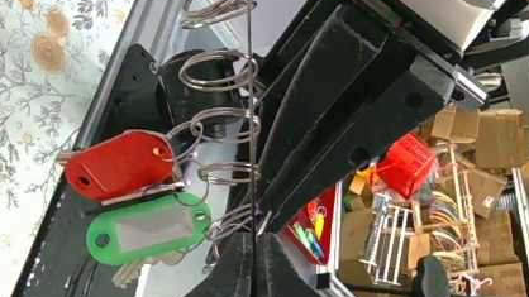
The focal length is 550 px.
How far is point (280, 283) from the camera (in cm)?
10.2
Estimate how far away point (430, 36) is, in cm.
20.8
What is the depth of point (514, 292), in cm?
354.6
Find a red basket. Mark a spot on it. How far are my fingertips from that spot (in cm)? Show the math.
Where the fingertips would meet: pixel (257, 237), depth ≈ 14.9 cm
Red basket: pixel (403, 168), depth ≈ 346.9 cm
Ahead = object depth - fingertip depth = 346.9 - 14.9 = 332.0 cm
Right of the fingertips ≈ 87.6 cm
Down from the fingertips ≈ -2.0 cm
Total distance = √(ahead² + right² + down²) = √(332.0² + 87.6² + (-2.0)²) = 343.4 cm
